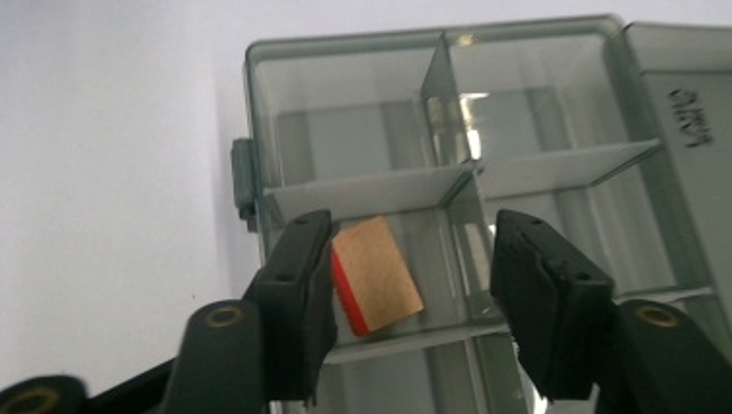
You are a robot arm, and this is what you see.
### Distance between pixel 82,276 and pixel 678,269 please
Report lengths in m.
I'd say 0.203 m.

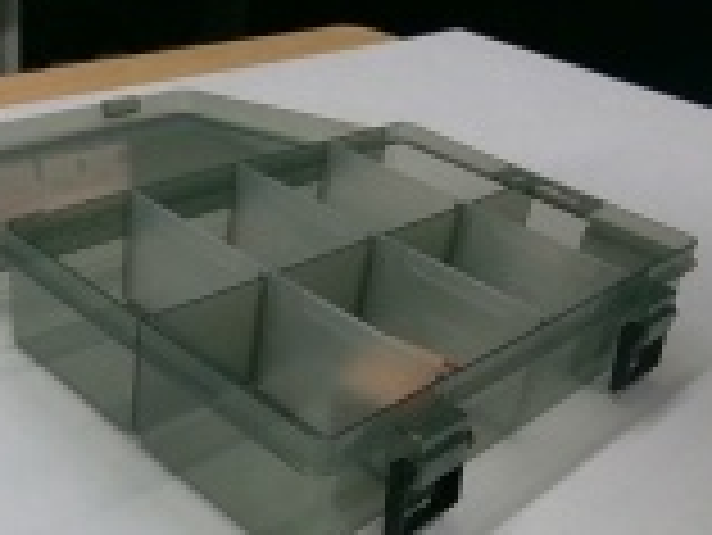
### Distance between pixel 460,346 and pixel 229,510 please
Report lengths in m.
I'd say 0.091 m.

